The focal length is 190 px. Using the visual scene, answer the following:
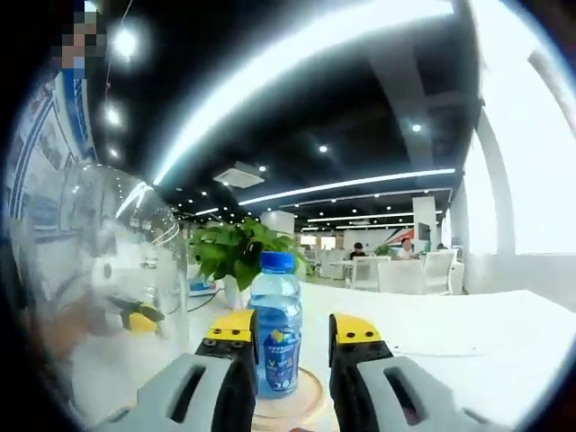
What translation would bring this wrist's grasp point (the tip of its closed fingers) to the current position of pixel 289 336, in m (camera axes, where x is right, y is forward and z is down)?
(-0.018, 0.059, 0.072)

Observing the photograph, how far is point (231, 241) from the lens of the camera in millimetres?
511

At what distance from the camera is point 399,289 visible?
1167mm

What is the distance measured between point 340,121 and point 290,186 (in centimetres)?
232.8

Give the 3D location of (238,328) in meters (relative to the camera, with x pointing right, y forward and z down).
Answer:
(-0.024, 0.070, 0.046)

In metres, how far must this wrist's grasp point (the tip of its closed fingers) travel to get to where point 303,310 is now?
0.600

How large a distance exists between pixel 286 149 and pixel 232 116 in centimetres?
115.7

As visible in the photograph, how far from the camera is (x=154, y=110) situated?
1979 mm

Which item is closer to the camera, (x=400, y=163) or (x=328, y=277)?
(x=400, y=163)

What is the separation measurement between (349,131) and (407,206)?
3596mm

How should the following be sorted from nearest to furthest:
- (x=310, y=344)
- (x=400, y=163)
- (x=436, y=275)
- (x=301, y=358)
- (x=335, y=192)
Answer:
(x=301, y=358) → (x=310, y=344) → (x=436, y=275) → (x=400, y=163) → (x=335, y=192)

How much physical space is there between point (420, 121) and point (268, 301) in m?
3.080

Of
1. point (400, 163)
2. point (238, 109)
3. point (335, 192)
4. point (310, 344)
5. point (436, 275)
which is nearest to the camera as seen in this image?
point (310, 344)

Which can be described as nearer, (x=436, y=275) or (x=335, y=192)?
(x=436, y=275)

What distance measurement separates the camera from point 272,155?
134.45 inches

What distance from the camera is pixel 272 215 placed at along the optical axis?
18.089 ft

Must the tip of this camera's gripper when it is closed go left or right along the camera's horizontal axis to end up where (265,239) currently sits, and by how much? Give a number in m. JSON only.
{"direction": "left", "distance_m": 0.098}

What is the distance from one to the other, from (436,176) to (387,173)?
4.289 feet

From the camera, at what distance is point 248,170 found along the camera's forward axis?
3.810 m

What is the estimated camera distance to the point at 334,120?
247.8 centimetres

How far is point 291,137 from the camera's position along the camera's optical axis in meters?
2.919

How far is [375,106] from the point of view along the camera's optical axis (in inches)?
82.05

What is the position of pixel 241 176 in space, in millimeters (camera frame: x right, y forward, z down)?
(-1168, 3953, -983)

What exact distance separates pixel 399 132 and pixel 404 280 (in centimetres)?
237.2

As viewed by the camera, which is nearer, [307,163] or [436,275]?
[436,275]

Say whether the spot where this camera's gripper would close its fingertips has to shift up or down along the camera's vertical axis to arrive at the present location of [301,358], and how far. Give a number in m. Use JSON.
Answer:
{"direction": "down", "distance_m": 0.219}

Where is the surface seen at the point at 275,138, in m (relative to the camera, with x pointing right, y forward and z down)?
(-0.327, 2.958, -1.401)
